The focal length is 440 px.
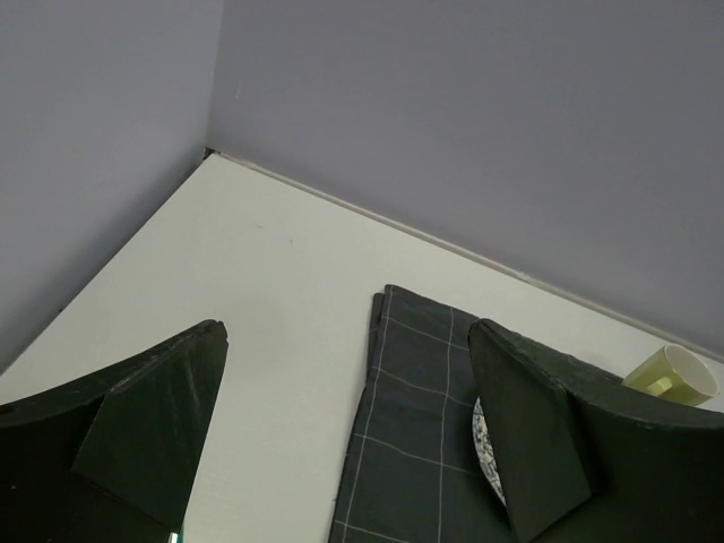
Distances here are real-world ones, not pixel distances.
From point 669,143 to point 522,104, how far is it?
22.6cm

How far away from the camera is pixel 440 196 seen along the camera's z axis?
763 mm

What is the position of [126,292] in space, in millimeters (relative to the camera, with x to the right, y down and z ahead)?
(-269, 16, 494)

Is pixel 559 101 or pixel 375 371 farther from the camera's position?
pixel 559 101

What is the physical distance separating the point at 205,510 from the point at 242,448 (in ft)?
0.203

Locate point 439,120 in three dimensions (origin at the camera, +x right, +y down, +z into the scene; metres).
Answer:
(0.115, -0.243, 0.681)

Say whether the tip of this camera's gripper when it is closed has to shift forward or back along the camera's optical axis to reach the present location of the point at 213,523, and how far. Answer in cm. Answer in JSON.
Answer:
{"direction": "forward", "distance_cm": 22.0}

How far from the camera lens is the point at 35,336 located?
1.545ft

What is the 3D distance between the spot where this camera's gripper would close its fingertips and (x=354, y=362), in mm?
399

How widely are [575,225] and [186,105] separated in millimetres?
652

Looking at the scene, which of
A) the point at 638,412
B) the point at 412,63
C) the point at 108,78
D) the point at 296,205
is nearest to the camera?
the point at 638,412

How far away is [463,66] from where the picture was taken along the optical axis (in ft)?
2.050

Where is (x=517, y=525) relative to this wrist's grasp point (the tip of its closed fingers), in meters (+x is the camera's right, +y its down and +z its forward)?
(0.043, 0.045, -0.041)

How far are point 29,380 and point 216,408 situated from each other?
0.166 m

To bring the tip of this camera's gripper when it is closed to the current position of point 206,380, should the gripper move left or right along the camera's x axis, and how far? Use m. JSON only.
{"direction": "left", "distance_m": 0.041}

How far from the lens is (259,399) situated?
1.517ft

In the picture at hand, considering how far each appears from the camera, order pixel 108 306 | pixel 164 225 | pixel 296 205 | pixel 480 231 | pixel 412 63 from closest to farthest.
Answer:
pixel 108 306, pixel 164 225, pixel 412 63, pixel 296 205, pixel 480 231

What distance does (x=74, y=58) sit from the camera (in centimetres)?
37.4

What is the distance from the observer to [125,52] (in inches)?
17.32

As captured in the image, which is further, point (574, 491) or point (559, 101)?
point (559, 101)

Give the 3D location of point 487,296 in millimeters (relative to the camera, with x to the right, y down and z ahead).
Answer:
(201, 31, 731)

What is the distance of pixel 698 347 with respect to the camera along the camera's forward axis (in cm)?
87.5

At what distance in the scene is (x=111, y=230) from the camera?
1.812 feet

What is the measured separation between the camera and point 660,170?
0.674 metres

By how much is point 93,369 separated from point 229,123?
0.470 m

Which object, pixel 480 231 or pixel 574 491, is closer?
pixel 574 491

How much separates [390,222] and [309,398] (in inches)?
15.73
